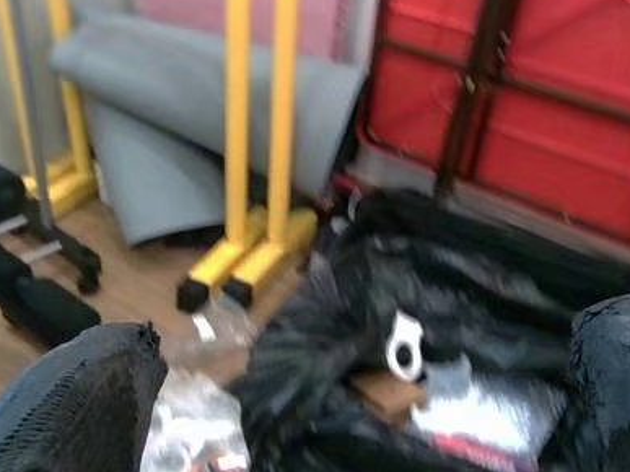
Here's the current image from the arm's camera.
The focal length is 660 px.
Operator: Can you tell me which is farther away, pixel (357, 458) or pixel (72, 93)?
Robot: pixel (72, 93)
